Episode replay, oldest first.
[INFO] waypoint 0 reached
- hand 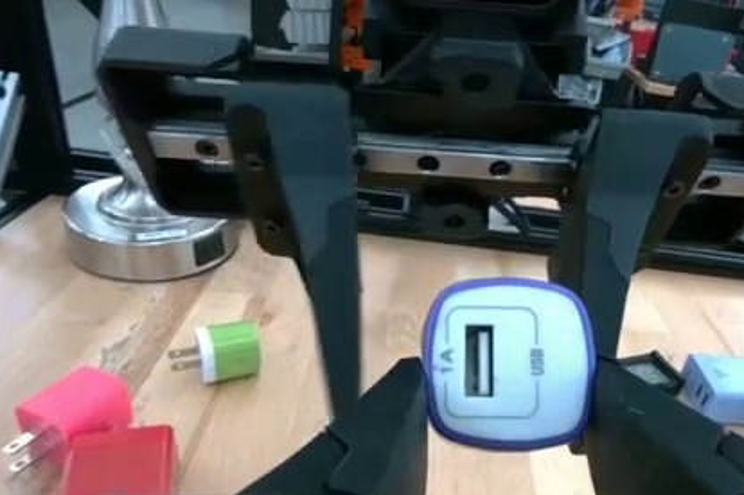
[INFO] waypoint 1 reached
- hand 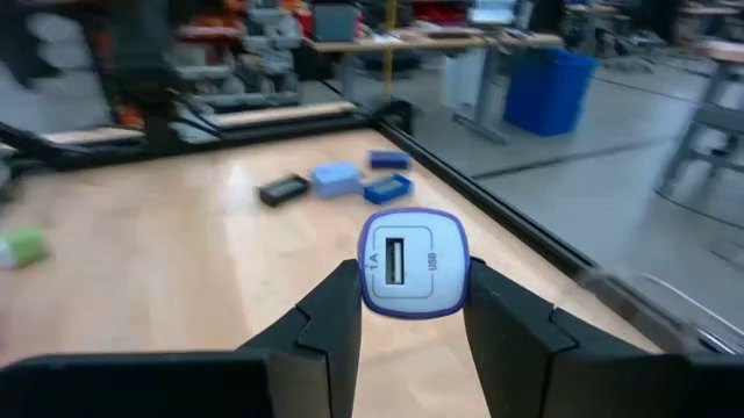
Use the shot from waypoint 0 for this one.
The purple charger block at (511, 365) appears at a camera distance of 3.8 inches.
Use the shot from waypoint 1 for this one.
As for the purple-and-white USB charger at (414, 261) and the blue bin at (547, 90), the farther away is the blue bin.
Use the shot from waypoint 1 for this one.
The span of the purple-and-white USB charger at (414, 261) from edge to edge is 1.1 inches.
